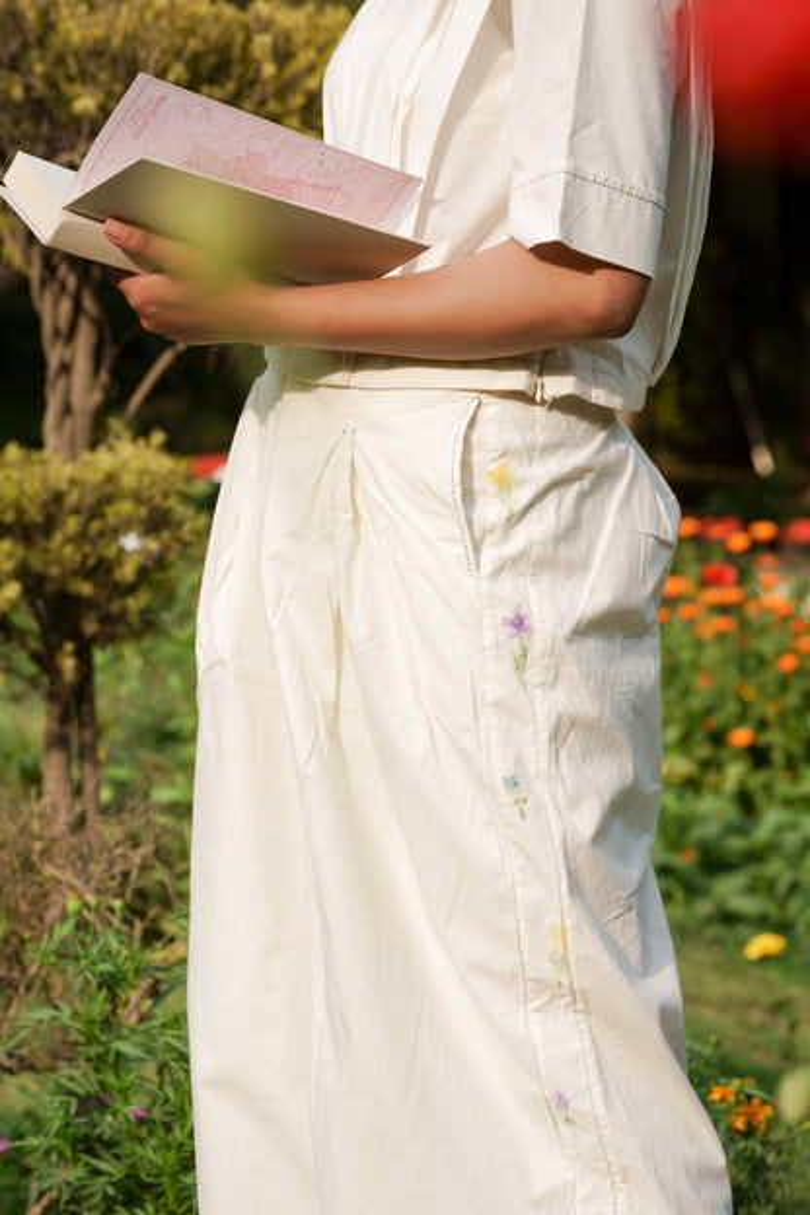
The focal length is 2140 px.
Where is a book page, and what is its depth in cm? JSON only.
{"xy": [240, 152], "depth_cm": 136.7}
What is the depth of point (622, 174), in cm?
135.9
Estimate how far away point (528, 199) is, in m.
1.356
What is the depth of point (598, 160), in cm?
135.2
